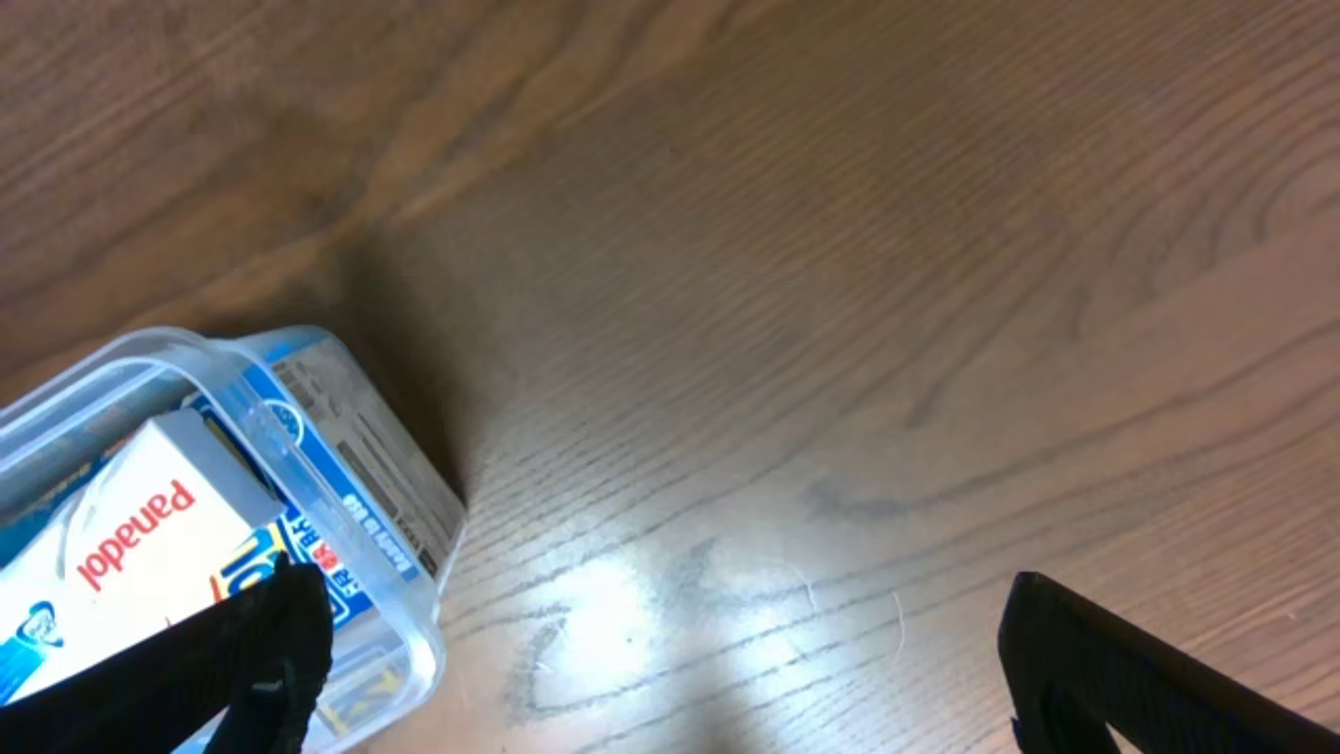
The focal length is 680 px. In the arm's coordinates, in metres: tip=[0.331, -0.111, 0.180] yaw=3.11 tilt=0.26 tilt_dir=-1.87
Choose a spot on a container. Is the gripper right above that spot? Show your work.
Container: at (285, 396)
Where the gripper would land: (634, 374)
Offset right in the picture ≈ -0.106 m
Offset up in the picture ≈ 0.008 m (as if seen from straight overhead; perspective puts the point's pixel below the landing spot)
Picture right, in the arm's axes = (cos(yaw), sin(yaw)) = (cos(3.11), sin(3.11)) = (-1.000, 0.032)
Picture up, in the arm's axes = (-sin(yaw), cos(yaw)) = (-0.032, -1.000)
Move = offset right × picture right + offset up × picture up = -0.106 × (-1.000, 0.032) + 0.008 × (-0.032, -1.000) = (0.106, -0.011) m
Target = tip + move = (0.331, -0.111) + (0.106, -0.011) = (0.437, -0.122) m
Distance to move = √(0.106² + (-0.011)²) = 0.107 m
Lined up (within 0.02 m)? 0.107 ≥ 0.02, so no
